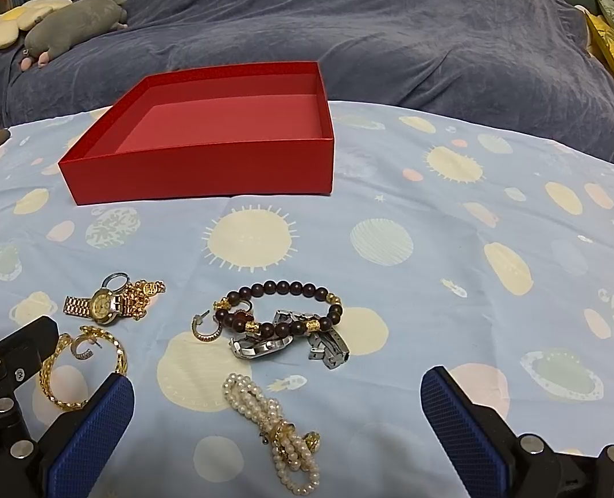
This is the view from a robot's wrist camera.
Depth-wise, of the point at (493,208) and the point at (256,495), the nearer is the point at (256,495).
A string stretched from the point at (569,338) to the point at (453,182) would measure 7.0 inches.
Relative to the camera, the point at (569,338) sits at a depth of 7.6 inches.
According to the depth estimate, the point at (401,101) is 31.1 inches from the camera.
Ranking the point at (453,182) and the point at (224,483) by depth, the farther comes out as the point at (453,182).
